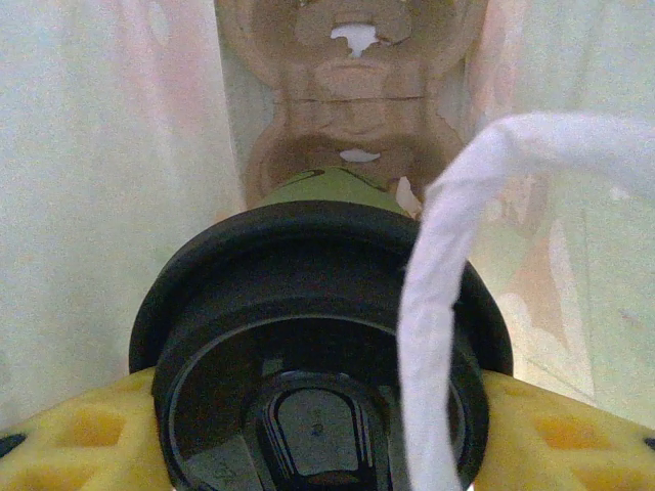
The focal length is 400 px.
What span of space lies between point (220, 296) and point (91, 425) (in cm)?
3.0

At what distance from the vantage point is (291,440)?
80 mm

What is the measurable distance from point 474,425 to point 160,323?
0.07 m

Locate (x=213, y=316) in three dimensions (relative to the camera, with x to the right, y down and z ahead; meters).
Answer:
(-0.020, 0.013, 0.069)

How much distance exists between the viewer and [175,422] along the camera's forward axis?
68mm

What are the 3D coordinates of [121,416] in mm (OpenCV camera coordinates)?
(-37, 31, 70)

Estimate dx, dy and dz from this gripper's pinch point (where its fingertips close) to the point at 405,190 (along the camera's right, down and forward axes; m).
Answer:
(0.035, -0.060, 0.098)

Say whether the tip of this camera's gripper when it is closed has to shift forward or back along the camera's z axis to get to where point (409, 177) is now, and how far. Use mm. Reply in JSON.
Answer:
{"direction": "forward", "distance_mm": 95}

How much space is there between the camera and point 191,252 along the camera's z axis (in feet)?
0.26

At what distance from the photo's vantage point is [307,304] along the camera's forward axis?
0.224 feet

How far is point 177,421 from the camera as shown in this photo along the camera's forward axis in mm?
68

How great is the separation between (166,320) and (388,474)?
2.26 inches

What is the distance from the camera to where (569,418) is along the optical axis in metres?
0.07

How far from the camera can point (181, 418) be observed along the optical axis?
69mm

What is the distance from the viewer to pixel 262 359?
0.07 meters

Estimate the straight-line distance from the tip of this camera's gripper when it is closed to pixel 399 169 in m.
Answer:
0.12

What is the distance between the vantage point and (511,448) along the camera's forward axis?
6.2 centimetres

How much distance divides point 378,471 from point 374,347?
30mm

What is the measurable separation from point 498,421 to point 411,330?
0.072 feet

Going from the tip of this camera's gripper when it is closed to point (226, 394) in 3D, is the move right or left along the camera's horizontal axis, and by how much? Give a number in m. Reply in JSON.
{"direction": "left", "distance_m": 0.020}

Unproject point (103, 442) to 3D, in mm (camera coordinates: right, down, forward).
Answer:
(-38, 33, 65)

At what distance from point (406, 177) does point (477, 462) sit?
0.14 meters
